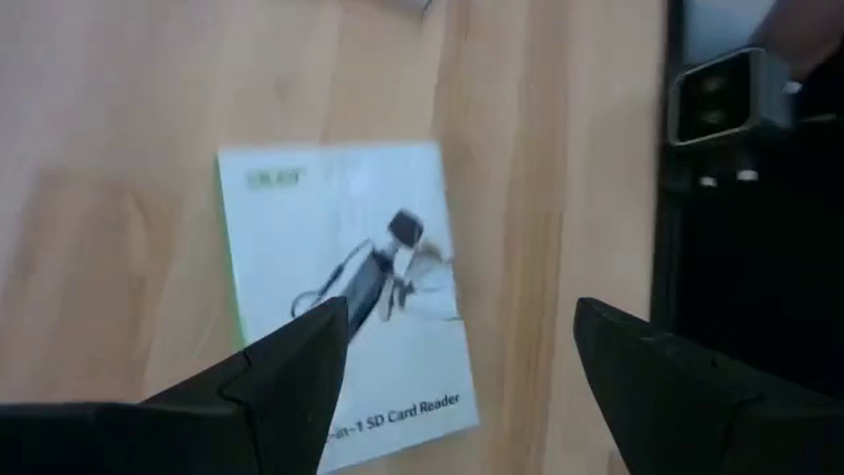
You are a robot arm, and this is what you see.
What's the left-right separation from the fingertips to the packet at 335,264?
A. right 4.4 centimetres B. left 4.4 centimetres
B.
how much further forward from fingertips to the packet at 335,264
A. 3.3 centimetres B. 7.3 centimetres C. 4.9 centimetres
C.
